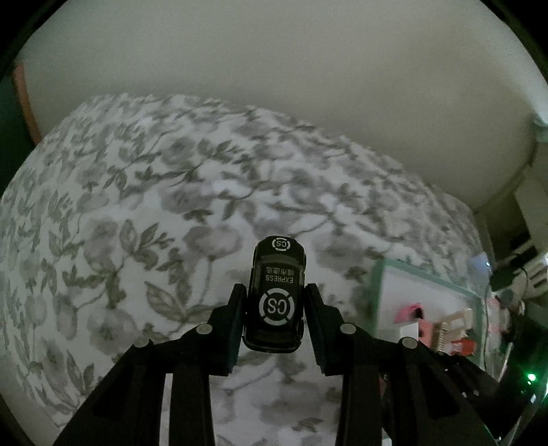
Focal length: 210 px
Is the black toy car small enough across to fit a 1.4 cm opening? True or false? Answer: False.
What's the depth to the black toy car? Answer: About 10.5 cm.
